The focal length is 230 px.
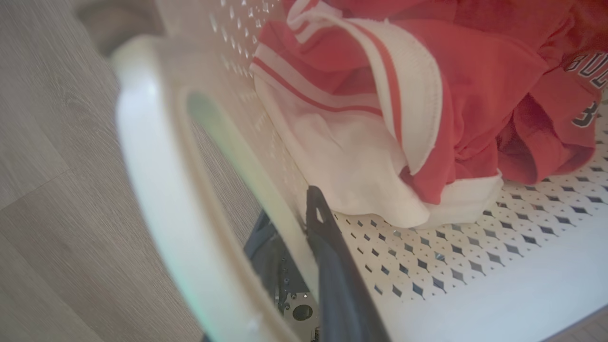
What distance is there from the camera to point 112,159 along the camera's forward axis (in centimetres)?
38.1

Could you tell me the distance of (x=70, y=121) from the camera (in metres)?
0.360

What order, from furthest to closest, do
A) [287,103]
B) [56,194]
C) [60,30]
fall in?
[56,194] > [60,30] > [287,103]

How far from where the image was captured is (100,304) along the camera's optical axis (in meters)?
0.431

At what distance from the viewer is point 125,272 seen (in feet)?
1.386

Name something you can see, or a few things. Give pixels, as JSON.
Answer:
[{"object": "white handle", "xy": [157, 180]}]

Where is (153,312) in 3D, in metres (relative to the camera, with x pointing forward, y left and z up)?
(0.446, 0.292, -0.296)

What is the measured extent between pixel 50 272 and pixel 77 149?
248 millimetres

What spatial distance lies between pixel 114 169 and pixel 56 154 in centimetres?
9.4

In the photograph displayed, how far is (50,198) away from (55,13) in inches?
11.73

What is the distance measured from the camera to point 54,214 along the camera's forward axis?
0.386 metres

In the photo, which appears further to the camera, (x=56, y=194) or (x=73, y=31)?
(x=56, y=194)

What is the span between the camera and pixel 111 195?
0.392 metres

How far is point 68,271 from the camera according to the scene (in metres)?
0.409

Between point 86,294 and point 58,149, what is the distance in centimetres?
27.8

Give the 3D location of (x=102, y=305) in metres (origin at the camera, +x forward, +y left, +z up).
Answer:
(0.432, 0.386, -0.278)

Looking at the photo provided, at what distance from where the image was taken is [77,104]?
0.357m

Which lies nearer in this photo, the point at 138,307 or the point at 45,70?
the point at 45,70
